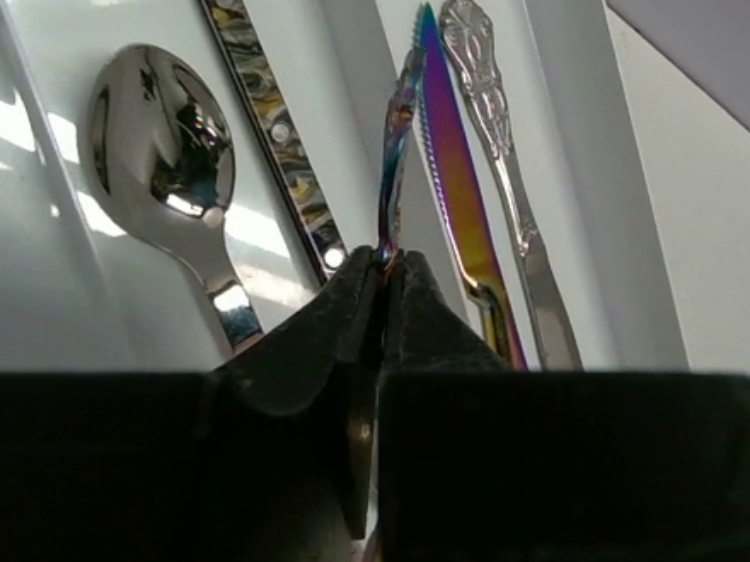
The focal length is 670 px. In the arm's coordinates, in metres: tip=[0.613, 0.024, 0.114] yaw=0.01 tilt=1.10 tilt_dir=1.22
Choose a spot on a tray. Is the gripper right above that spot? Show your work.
Tray: at (7, 275)
Spot straight below the gripper: (246, 260)
Error right in the image ≈ -0.068 m
Error up in the image ≈ -0.004 m
Image right, in the arm's axes = (cos(yaw), sin(yaw)) = (cos(0.01), sin(0.01)) = (1.000, 0.010)
Image up, in the arm's axes = (-sin(yaw), cos(yaw)) = (-0.010, 1.000)
Move = error right × image right + error up × image up = -0.068 × (1.000, 0.010) + (-0.004) × (-0.010, 1.000) = (-0.068, -0.005) m
New position = tip + move = (0.613, 0.024) + (-0.068, -0.005) = (0.545, 0.019) m
Length of the move = √((-0.068)² + (-0.005)²) = 0.068 m
Lined up (within 0.02 m)? 0.068 ≥ 0.02, so no
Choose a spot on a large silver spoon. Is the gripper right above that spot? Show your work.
Large silver spoon: at (159, 143)
Spot straight below the gripper: (246, 260)
Error right in the image ≈ -0.034 m
Error up in the image ≈ 0.033 m
Image right, in the arm's axes = (cos(yaw), sin(yaw)) = (cos(0.01), sin(0.01)) = (1.000, 0.010)
Image up, in the arm's axes = (-sin(yaw), cos(yaw)) = (-0.010, 1.000)
Move = error right × image right + error up × image up = -0.034 × (1.000, 0.010) + 0.033 × (-0.010, 1.000) = (-0.034, 0.033) m
New position = tip + move = (0.613, 0.024) + (-0.034, 0.033) = (0.579, 0.057) m
Length of the move = √((-0.034)² + 0.033²) = 0.047 m
Lined up (within 0.02 m)? 0.047 ≥ 0.02, so no
